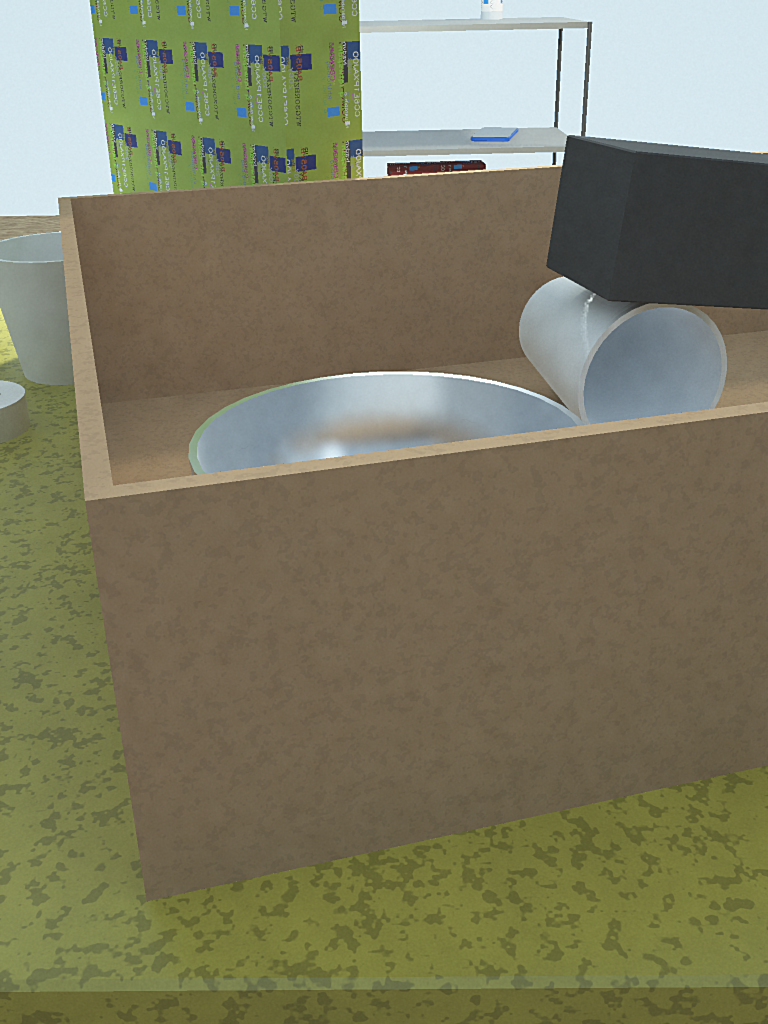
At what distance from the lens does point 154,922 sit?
28.8cm

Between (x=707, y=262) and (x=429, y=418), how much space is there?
15.2 cm

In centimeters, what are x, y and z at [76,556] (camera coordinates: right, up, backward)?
(-13.4, -1.9, -47.3)

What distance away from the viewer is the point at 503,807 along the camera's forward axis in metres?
0.316

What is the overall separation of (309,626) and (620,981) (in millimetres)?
117

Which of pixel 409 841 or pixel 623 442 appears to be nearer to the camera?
pixel 623 442

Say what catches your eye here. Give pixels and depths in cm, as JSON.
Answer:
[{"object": "cup", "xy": [630, 359], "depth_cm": 60.6}]

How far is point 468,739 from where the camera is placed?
0.989ft

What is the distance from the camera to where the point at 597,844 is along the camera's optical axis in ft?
1.018

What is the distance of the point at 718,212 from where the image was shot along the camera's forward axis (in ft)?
1.621

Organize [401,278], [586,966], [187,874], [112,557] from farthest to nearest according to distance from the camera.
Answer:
1. [401,278]
2. [187,874]
3. [586,966]
4. [112,557]

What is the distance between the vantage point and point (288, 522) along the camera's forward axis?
258 mm

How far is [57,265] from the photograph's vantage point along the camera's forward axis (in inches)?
24.88

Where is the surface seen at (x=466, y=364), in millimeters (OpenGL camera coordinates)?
(52, 93, -688)

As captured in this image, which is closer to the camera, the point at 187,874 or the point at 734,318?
the point at 187,874

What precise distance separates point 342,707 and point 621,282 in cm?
28.8

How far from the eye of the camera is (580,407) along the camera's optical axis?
1.729 ft
